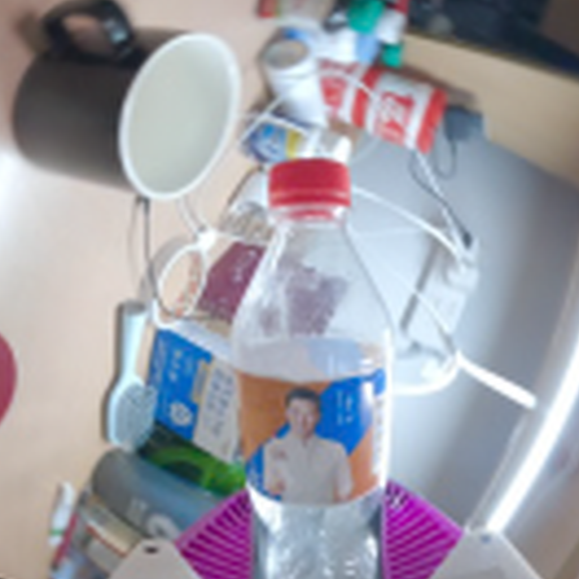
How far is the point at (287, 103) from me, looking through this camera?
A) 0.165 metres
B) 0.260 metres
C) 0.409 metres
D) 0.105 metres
C

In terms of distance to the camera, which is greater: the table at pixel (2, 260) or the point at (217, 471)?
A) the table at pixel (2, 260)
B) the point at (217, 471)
B

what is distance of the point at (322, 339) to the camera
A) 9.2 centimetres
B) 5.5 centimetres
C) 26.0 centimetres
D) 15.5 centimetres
A

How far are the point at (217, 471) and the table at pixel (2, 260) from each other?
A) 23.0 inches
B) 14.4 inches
B

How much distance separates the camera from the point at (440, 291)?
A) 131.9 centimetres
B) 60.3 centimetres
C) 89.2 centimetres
B

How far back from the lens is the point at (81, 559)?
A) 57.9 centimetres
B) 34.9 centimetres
B

